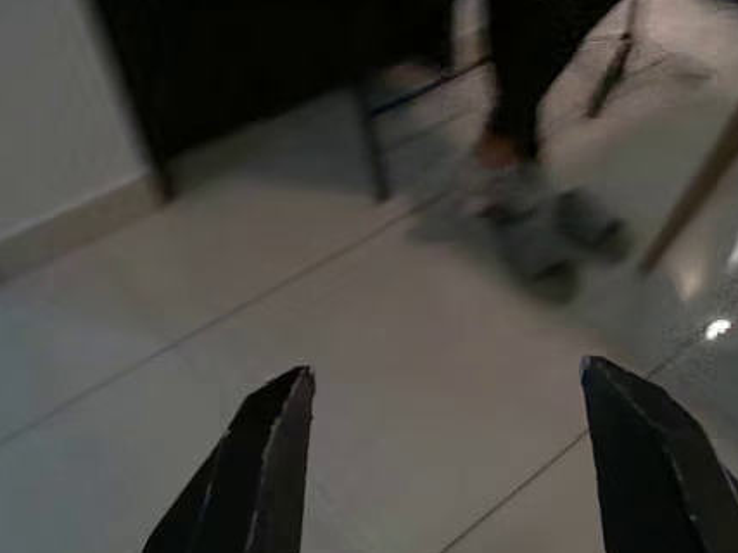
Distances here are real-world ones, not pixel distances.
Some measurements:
The vector from the spot at pixel (165,546) to the spot at pixel (260,431) has a length of 0.019 m.
The spot at pixel (407,540) is at a depth of 0.895 m.
Relative to the camera, the spot at pixel (242,431) sits at a depth of 0.094 m.
